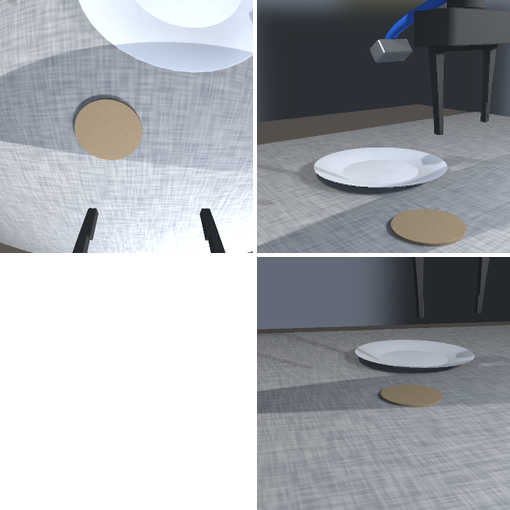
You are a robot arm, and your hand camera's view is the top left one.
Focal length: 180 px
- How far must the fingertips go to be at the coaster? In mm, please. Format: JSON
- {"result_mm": 127}
